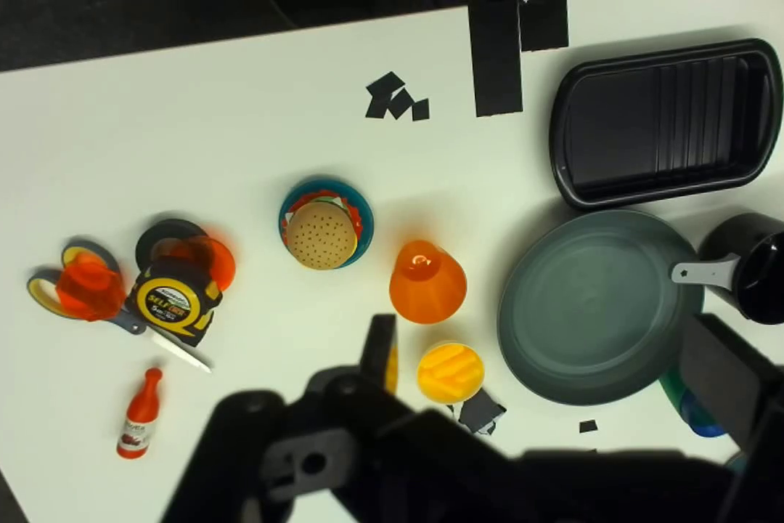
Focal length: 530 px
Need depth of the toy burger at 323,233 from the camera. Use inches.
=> Around 20.3 in.
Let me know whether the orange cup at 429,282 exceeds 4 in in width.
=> No.
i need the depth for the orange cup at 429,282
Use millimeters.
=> It's about 575 mm away.
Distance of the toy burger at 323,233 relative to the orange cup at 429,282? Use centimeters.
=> My estimate is 12.8 cm.
